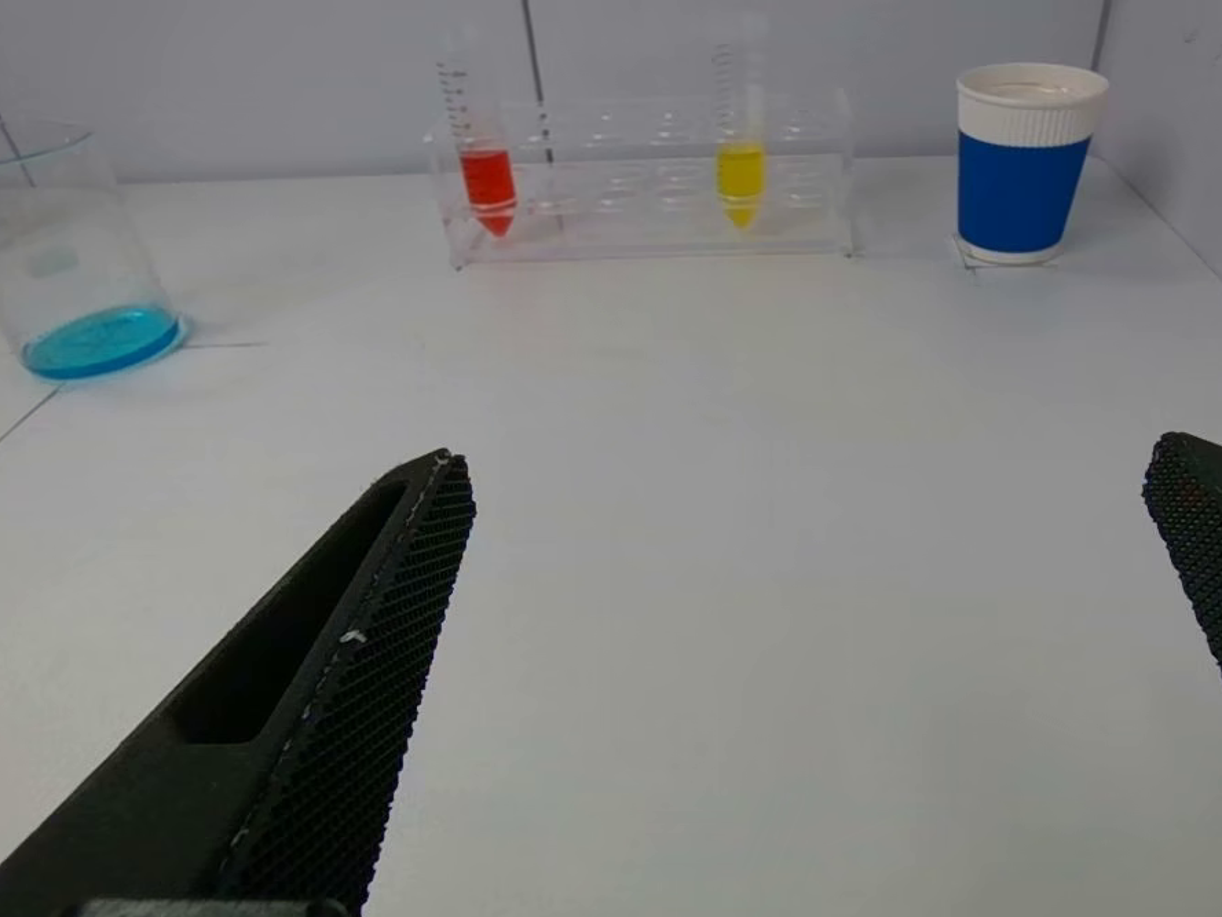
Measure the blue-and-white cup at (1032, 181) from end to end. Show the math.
Actual size ≈ 10.7 cm
Edges: (1032, 64), (1032, 262)
Size in the image = 262 - 64 = 198 px
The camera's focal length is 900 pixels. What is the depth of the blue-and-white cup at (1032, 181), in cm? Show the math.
Depth = focal length * actual size / size in the image = 900 * 10.7 / 198 = 48.6 cm
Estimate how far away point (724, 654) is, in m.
0.287
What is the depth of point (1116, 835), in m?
0.232
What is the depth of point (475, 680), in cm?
28.1
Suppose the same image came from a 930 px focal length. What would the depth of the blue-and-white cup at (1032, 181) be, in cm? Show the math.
Depth = focal length * actual size / size in the image = 930 * 10.7 / 198 = 50.3 cm
